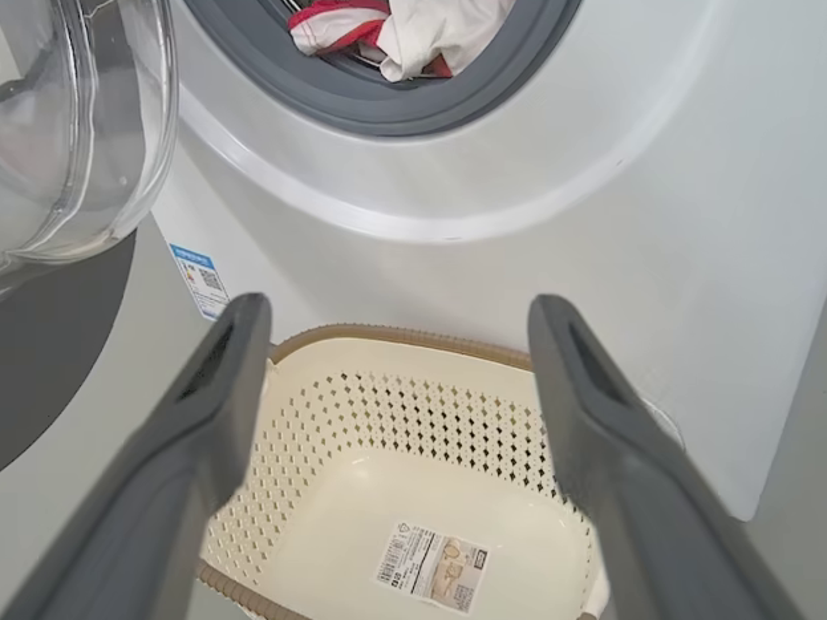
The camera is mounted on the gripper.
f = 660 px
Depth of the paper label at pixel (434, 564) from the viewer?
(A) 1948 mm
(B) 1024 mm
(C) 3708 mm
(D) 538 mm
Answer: D
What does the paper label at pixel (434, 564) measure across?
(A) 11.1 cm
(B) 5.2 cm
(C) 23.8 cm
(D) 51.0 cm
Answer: B
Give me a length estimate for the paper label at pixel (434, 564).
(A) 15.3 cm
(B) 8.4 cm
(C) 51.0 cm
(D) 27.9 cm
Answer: B
